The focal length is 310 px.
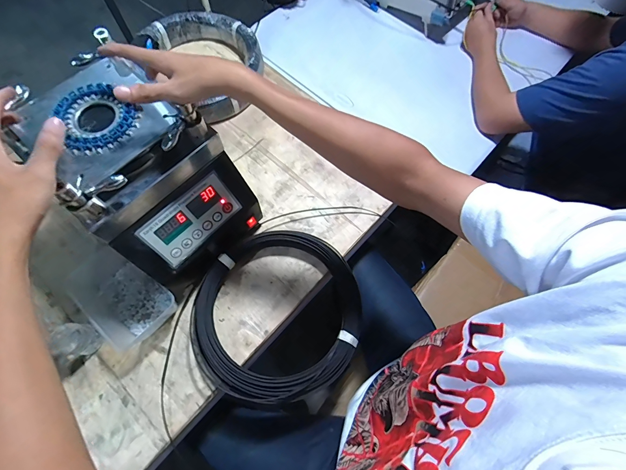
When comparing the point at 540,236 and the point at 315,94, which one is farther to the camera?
the point at 315,94

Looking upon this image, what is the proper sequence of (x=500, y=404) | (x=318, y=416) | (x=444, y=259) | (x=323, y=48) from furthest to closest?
(x=323, y=48) > (x=444, y=259) > (x=318, y=416) > (x=500, y=404)

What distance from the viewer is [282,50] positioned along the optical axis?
2.949 feet

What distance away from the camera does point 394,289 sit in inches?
27.87

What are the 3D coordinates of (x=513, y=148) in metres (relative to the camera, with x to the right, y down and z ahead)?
(0.588, -0.252, 0.912)

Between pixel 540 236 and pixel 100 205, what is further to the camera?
pixel 100 205

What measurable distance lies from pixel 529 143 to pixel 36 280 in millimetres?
1232

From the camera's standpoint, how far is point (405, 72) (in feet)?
2.942

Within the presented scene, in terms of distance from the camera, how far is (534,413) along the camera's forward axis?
0.631 ft

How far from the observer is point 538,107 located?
68.1 cm

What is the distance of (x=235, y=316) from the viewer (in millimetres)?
599

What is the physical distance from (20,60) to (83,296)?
6.943ft

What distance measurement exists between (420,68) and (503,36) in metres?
0.338

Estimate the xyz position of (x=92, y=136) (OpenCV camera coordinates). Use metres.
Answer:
(-0.287, -0.128, 0.404)

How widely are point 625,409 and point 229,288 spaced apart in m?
0.562

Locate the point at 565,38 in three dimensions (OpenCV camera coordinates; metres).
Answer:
(0.730, -0.570, 0.902)

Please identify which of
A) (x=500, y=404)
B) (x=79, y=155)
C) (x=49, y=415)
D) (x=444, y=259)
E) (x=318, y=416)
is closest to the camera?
(x=500, y=404)

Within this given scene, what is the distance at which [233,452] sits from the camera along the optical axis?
593 mm

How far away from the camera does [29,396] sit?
24.0 cm

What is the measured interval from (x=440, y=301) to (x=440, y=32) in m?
0.763

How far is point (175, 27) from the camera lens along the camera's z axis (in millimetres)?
801

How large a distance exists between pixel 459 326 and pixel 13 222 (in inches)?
17.53

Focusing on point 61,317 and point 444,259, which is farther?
point 444,259
